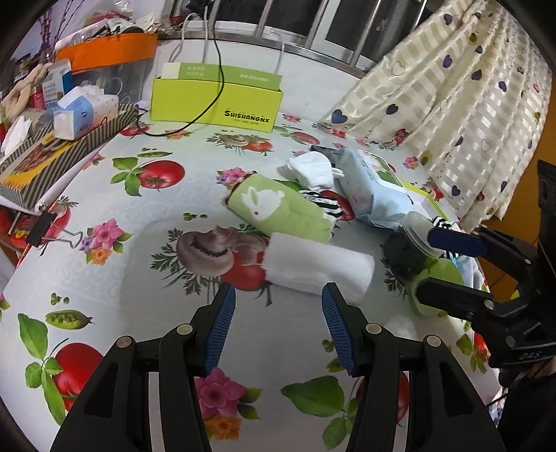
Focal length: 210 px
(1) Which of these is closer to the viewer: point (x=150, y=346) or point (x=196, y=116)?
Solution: Point (x=150, y=346) is closer to the camera.
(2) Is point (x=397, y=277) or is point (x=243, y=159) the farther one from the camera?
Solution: Point (x=243, y=159) is the farther one.
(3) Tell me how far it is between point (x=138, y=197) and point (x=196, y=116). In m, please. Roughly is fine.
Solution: Just about 0.26 m.
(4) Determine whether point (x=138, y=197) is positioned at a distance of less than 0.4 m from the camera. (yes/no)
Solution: yes
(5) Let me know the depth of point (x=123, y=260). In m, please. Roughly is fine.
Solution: Its depth is about 0.15 m.
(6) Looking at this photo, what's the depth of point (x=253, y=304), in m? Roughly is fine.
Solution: Looks like 0.17 m.
